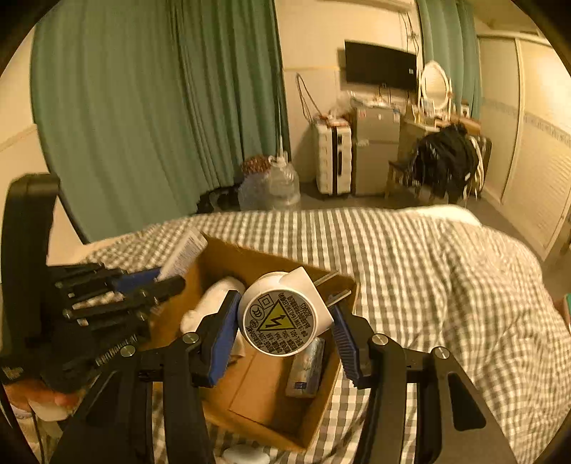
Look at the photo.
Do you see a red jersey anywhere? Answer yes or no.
no
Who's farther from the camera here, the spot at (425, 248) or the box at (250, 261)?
the spot at (425, 248)
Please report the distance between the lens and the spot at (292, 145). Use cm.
approximately 196.7 cm
